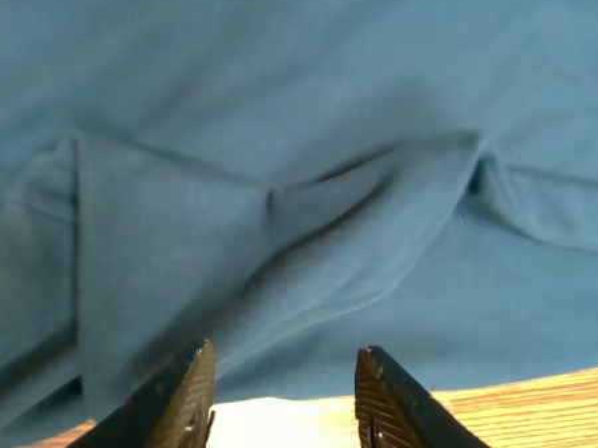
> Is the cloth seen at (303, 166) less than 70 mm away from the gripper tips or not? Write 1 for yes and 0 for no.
0
